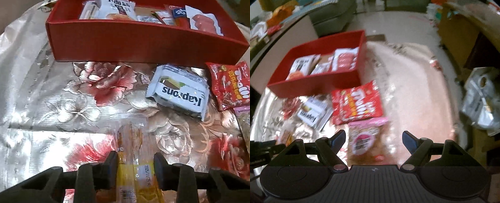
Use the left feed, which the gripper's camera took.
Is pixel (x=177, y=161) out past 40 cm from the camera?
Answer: No.
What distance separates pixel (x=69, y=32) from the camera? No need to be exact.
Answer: Pixel (x=69, y=32) sits about 19 cm away.
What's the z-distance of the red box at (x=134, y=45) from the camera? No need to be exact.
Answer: I'd estimate 22 cm.
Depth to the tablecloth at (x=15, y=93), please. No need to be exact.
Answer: The camera is 21 cm from the tablecloth at (x=15, y=93).
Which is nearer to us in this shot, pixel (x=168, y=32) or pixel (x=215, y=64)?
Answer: That's pixel (x=168, y=32).
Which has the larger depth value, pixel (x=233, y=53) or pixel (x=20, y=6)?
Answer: Pixel (x=20, y=6) is further.
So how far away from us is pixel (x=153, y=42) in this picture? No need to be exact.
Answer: Roughly 21 cm.
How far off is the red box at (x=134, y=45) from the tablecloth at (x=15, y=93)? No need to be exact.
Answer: That's roughly 17 cm.
